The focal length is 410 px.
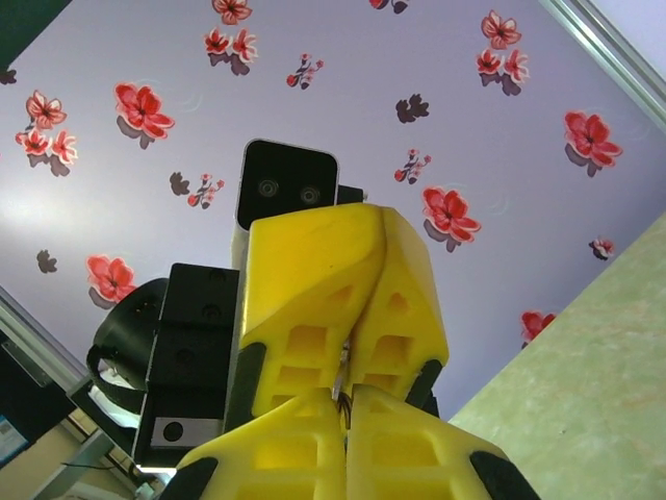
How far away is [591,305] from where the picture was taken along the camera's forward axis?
584 millimetres

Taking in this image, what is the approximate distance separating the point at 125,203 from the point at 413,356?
720 millimetres

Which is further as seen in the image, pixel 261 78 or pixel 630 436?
pixel 261 78

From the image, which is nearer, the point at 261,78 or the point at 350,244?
the point at 350,244

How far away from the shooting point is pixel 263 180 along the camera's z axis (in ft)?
0.568

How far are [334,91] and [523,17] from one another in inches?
13.71

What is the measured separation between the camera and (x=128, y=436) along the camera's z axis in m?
0.402

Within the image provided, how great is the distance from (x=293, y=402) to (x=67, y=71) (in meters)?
0.831

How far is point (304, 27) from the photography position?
2.259 ft

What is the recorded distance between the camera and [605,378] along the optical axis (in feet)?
1.513

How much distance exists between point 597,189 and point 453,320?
0.340 m

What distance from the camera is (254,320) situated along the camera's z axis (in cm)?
8.5

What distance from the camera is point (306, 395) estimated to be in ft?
0.282

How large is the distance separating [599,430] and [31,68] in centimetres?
97.8

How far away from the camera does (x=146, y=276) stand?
70.2 centimetres

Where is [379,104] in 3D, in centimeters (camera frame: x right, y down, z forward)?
(7.4, -25.0, 69.4)

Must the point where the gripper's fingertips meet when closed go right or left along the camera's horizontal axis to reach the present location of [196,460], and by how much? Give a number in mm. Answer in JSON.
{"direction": "left", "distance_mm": 24}

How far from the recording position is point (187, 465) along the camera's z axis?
6.2 centimetres

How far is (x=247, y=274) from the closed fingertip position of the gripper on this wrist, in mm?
38

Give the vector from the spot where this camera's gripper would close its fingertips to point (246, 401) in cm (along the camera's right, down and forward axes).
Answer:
(-2.3, -0.1, 0.3)

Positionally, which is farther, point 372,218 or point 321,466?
point 372,218

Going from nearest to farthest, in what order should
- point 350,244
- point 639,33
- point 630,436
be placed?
1. point 350,244
2. point 630,436
3. point 639,33

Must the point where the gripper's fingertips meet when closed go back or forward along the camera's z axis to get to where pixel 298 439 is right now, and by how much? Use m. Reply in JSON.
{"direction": "back", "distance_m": 0.022}

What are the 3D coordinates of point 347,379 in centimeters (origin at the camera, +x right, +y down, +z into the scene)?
(0.3, 3.1, 9.7)

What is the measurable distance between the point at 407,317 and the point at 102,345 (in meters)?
0.183

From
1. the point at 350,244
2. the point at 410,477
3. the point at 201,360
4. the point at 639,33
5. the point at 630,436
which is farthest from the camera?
the point at 639,33

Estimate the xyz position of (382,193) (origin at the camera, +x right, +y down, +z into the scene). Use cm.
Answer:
(8.0, -9.9, 69.9)
